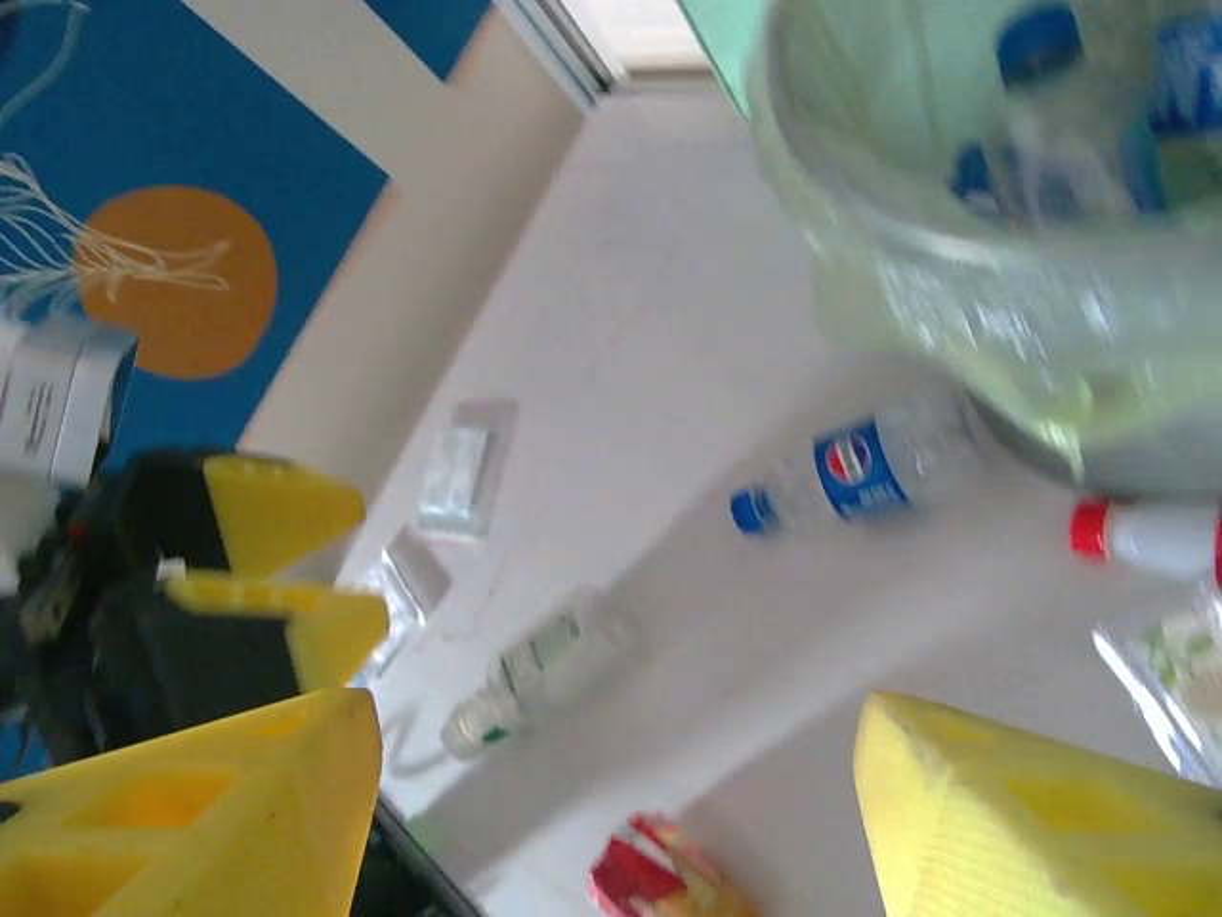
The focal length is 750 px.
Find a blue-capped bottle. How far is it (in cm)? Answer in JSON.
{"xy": [905, 457], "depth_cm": 42.9}
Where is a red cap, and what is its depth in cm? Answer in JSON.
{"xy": [1089, 530], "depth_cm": 38.9}
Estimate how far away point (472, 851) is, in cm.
55.5
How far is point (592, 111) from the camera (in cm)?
80.8
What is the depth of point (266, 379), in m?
0.702
